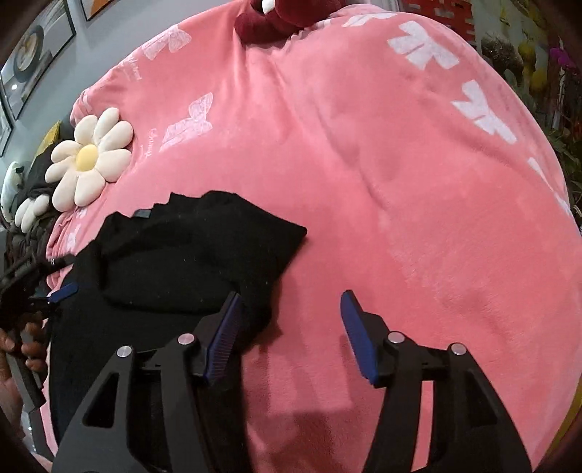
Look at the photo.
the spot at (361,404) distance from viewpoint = 12 cm
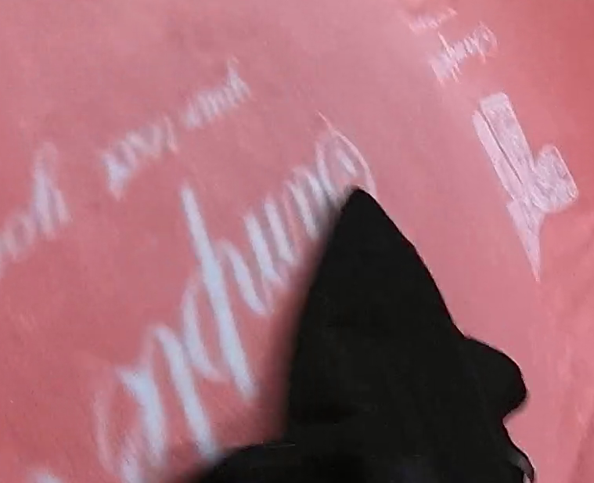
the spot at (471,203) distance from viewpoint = 39 cm
